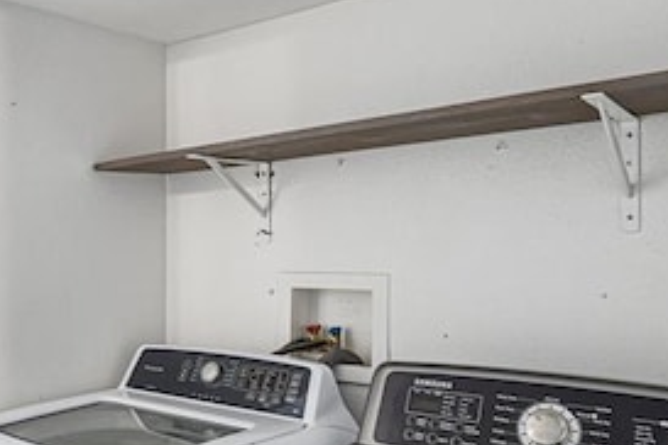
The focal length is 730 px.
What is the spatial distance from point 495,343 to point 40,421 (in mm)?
940

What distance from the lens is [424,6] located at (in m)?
1.65

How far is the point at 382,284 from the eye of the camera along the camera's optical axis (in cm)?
166

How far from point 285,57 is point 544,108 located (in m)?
0.74

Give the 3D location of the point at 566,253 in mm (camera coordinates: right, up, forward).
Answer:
(404, -59, 1479)

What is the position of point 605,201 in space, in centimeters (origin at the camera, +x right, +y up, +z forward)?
(46, 3, 145)

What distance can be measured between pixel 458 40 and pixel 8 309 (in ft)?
3.70

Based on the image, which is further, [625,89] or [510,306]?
[510,306]

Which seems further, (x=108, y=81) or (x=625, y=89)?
(x=108, y=81)

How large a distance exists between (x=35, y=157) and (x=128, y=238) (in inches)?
13.8

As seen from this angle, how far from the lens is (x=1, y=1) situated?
1581mm

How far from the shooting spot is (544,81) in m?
1.52

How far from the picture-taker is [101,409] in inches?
62.4

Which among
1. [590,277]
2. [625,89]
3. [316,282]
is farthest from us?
[316,282]

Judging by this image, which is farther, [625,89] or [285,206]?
[285,206]

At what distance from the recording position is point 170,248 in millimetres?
2002

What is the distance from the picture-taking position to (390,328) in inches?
64.7

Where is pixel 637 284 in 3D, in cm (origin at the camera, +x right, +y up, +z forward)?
(50, -11, 142)

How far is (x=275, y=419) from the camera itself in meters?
1.49

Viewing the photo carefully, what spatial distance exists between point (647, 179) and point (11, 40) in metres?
1.32

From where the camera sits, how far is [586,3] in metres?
1.50

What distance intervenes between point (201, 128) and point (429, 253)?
0.72 m

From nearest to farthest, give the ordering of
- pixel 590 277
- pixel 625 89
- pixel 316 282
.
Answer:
pixel 625 89 → pixel 590 277 → pixel 316 282
